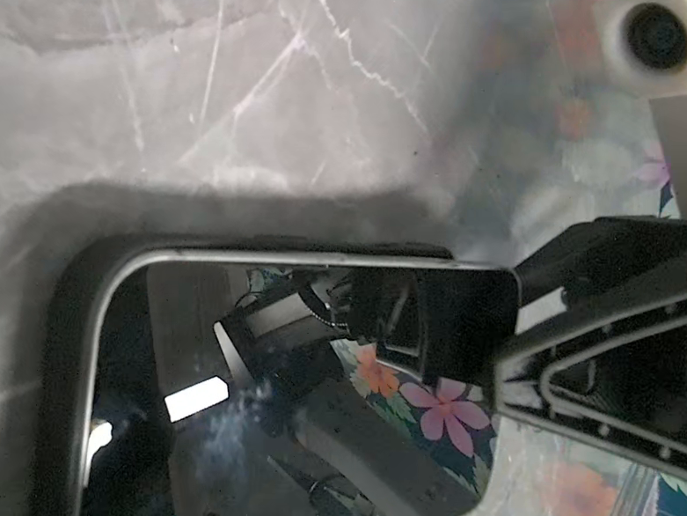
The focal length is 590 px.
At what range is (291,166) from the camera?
14.3 centimetres

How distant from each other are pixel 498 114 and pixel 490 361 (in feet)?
0.373

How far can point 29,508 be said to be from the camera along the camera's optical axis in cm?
9.2

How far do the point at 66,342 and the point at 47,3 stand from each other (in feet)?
0.169

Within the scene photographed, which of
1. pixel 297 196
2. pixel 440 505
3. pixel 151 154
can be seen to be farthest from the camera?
pixel 440 505

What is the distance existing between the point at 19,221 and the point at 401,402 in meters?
0.110

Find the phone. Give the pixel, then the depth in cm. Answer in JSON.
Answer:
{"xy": [245, 468], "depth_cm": 12.0}

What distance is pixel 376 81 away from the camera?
172mm

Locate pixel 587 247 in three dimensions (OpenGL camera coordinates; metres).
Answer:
(0.075, 0.004, -0.220)

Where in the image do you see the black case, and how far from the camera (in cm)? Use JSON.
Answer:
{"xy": [56, 423], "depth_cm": 9.0}

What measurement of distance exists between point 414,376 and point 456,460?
0.110 ft

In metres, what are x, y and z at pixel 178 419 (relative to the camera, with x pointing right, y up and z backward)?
(-0.031, -0.028, -0.106)

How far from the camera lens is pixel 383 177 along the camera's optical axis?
0.182 metres

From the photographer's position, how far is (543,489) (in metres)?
0.379

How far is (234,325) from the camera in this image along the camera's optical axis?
116 mm

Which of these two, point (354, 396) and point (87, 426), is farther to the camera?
point (354, 396)

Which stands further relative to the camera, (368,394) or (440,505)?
(440,505)

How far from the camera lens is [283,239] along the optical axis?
14.3cm

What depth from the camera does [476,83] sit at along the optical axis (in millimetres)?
233
